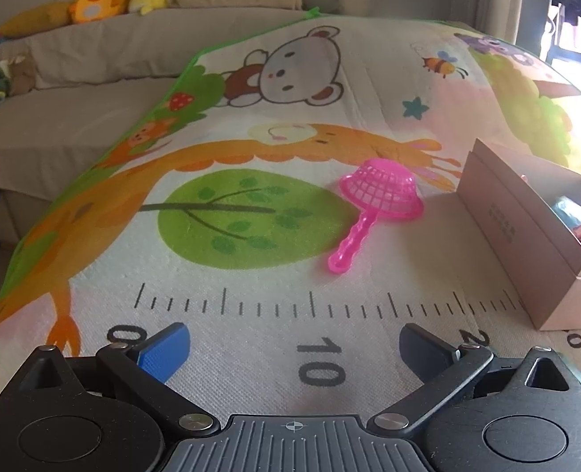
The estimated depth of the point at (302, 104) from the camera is 0.57 m.
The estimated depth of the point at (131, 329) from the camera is 0.16 m.
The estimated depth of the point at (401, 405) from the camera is 0.07 m.
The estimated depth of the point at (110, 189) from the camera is 0.31 m.
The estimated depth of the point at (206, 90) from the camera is 0.64 m.
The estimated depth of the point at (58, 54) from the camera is 0.99 m.
